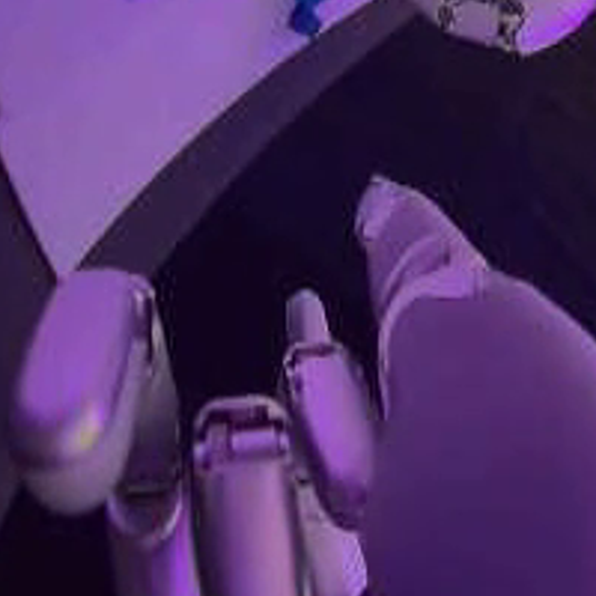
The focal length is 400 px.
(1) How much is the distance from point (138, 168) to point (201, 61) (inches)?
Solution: 2.6 inches
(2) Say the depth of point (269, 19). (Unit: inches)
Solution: 11.3 inches
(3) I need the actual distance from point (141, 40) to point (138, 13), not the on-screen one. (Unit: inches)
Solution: 0.6 inches
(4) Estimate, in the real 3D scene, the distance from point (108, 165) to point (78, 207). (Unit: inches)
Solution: 1.0 inches
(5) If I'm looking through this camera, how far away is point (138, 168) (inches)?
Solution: 10.3 inches
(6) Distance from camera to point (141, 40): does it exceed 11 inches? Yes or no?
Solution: No
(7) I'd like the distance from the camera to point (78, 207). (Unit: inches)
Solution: 8.9 inches
